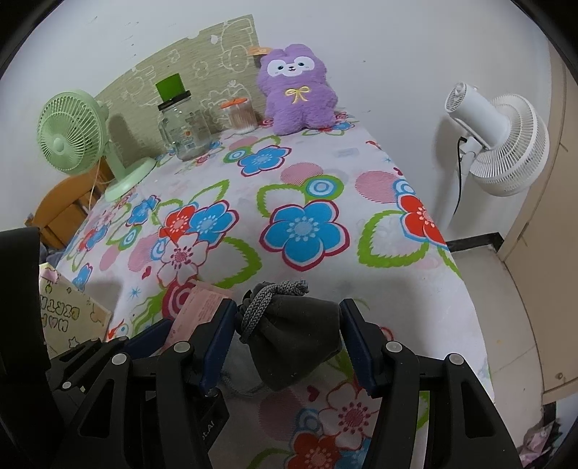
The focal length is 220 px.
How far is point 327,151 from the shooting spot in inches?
11.60

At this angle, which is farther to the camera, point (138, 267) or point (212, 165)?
point (212, 165)

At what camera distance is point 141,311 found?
17.9 centimetres

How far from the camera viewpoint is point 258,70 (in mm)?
383

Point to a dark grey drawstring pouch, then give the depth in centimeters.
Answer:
[296, 343], 9.7 centimeters

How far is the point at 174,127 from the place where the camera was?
0.35 meters

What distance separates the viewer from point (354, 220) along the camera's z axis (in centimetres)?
19.7

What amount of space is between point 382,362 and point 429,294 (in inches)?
3.73

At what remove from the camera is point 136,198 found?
362 mm

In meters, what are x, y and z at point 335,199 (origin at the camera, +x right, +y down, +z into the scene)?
(0.049, -0.049, 0.221)

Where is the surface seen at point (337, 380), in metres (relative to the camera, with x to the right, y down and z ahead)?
(0.031, 0.080, 0.115)

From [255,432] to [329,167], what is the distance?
0.28 metres

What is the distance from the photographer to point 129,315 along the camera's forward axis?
7.04 inches

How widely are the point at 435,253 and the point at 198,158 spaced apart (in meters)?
0.43

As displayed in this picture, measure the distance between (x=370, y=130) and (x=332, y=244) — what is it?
1.528 feet

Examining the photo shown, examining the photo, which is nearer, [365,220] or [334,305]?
[334,305]

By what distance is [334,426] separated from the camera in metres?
0.10

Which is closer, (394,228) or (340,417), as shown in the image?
(340,417)
